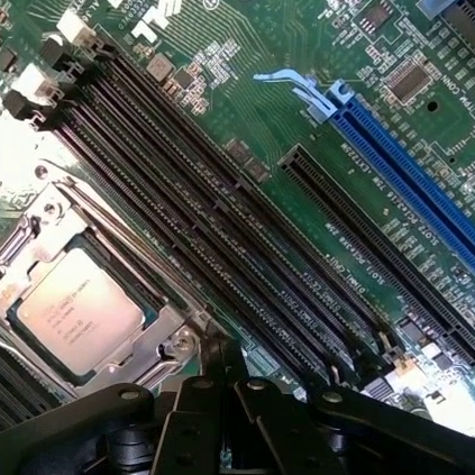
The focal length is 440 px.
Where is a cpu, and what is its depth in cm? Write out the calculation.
Location: (79, 309)
Edges: (45, 279), (114, 349)
Size in pixels = √((114 - 45)² + (349 - 279)²) = 98 px
Physical size ≈ 3.8 cm
Distance from the camera = focal length · physical size / size in pixels = 440 · 3.8 / 98 = 17.1 cm
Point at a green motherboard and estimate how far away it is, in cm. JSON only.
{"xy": [193, 34], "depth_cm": 14.0}
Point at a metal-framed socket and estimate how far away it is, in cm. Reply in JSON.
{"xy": [19, 253], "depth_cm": 16.9}
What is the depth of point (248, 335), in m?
0.163
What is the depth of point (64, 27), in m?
0.131
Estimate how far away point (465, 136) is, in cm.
13.2
